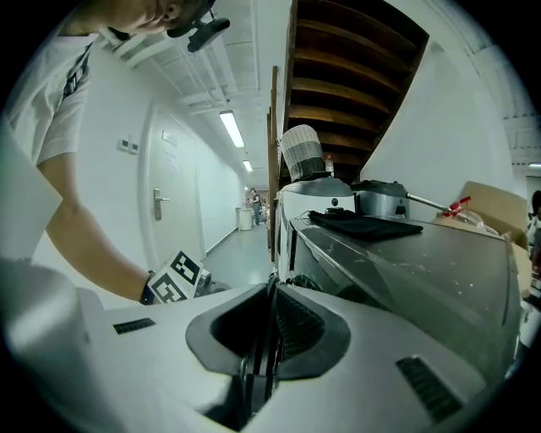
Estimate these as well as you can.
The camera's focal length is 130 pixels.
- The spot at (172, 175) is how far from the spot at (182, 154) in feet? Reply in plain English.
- 1.2ft or so.
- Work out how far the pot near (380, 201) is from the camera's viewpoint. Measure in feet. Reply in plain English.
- About 2.9ft from the camera.
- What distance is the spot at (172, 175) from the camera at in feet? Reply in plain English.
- Approximately 4.3ft.
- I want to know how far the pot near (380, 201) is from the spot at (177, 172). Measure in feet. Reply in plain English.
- I get 7.4ft.
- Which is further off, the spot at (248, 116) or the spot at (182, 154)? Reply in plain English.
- the spot at (248, 116)
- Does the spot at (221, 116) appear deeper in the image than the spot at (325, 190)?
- Yes
